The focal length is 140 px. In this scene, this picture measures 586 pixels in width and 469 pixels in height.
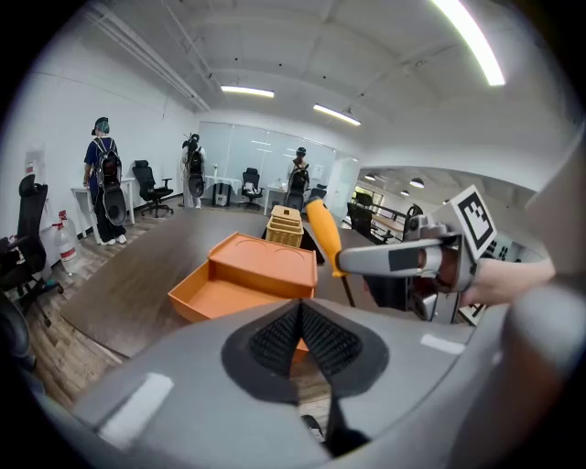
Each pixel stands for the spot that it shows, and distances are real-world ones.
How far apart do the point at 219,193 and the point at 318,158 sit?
306.4 cm

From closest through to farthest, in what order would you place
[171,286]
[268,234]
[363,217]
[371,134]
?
[171,286]
[268,234]
[363,217]
[371,134]

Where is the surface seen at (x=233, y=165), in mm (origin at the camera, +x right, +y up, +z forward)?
(-1807, 1988, 3600)

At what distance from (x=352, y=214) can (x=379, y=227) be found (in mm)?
1571

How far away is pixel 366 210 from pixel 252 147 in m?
3.605

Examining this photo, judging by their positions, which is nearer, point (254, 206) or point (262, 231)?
point (262, 231)

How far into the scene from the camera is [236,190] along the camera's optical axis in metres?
3.405

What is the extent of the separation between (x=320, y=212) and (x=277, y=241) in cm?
32.6

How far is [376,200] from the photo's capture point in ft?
14.537

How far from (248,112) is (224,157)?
148.3 cm

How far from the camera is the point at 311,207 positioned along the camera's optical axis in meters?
0.155

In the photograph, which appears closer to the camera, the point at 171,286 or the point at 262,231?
the point at 171,286

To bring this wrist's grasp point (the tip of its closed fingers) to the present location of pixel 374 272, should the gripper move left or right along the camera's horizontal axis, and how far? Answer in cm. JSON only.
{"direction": "right", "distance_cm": 6.7}

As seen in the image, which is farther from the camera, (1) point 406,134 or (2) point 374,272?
(1) point 406,134

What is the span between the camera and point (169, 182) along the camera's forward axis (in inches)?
105.84

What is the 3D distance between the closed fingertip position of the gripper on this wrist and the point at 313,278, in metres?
0.172

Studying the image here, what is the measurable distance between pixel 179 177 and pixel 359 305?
15.202ft

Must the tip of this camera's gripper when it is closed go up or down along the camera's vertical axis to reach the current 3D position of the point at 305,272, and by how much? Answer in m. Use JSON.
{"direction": "down", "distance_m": 0.033}

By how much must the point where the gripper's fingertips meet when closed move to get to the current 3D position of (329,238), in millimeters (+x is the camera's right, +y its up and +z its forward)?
(30, 47, 39)

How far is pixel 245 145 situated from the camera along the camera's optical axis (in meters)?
3.450

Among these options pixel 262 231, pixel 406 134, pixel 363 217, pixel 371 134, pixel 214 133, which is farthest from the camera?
pixel 371 134

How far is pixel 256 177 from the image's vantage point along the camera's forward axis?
3.736 metres

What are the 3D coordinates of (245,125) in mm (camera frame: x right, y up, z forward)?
(-1400, 3070, 3234)

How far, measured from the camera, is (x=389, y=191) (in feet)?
13.841

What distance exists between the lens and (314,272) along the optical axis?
11.34 inches

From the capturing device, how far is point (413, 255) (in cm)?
10.3

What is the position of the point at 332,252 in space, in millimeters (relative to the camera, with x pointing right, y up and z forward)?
(42, -21, 148)
